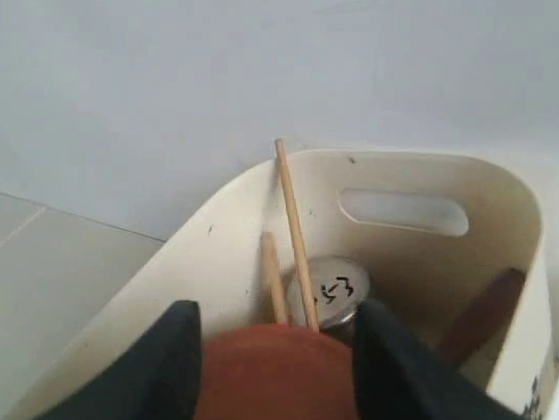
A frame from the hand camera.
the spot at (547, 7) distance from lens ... 169 millimeters
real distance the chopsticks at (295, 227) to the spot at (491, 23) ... 142 millimeters
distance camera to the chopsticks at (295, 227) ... 283 millimeters
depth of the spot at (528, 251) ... 211 millimeters
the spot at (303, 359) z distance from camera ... 235 millimeters
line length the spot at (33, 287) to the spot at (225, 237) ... 412 millimeters
